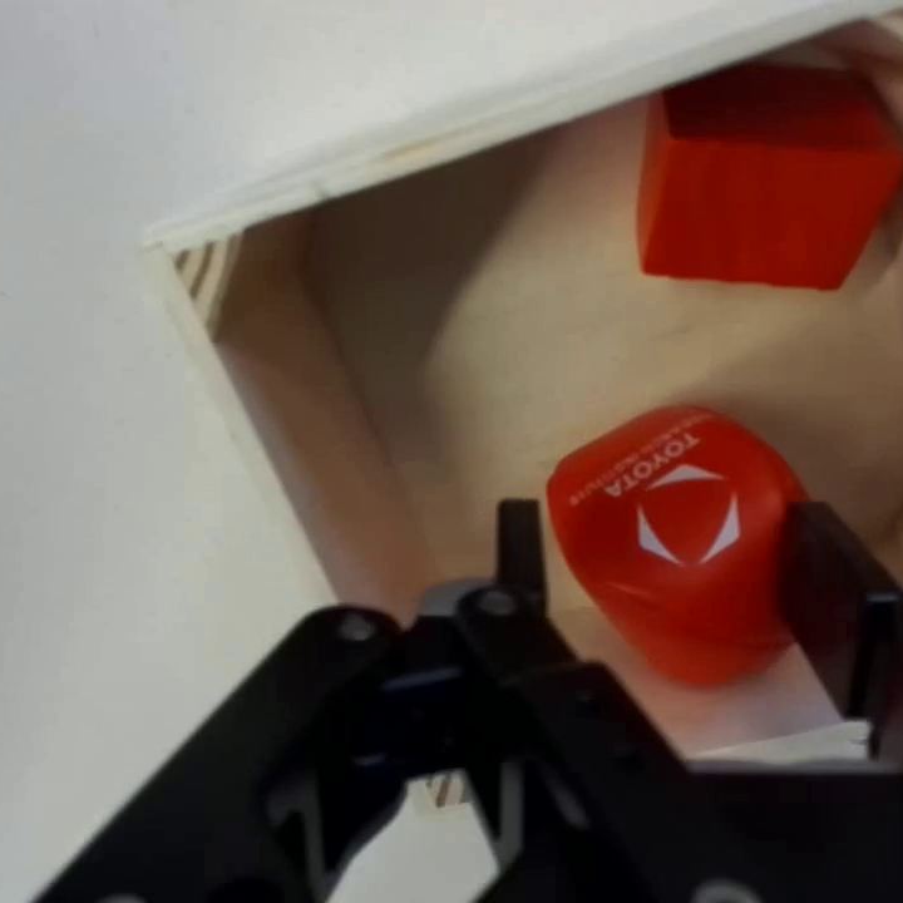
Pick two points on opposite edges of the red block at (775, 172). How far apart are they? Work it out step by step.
Actual size ≈ 4.1 cm
Edges: (766, 285), (785, 64)
Size in the image = √((785 - 766)² + (285 - 64)²) = 222 px
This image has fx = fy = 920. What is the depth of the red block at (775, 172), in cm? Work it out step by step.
Depth = focal length · actual size / size in the image = 920 · 4.1 / 222 = 17.0 cm
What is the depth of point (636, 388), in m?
0.214
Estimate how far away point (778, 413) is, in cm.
21.5
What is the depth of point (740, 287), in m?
0.202
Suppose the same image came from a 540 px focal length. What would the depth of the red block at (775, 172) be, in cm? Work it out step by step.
Depth = focal length · actual size / size in the image = 540 · 4.1 / 222 = 10.0 cm
